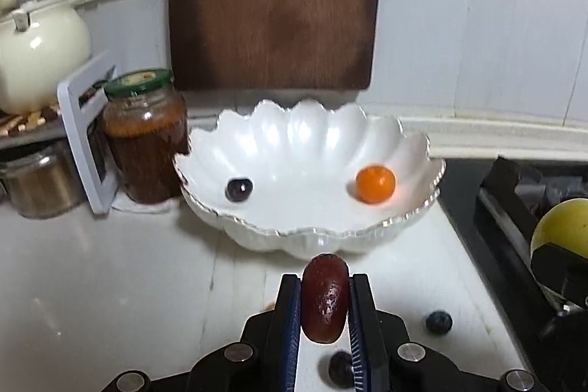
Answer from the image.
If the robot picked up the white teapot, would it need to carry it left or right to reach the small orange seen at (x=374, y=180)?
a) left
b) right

b

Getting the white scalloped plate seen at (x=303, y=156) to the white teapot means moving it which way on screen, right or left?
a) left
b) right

a

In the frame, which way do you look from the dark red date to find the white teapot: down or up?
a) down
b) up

b

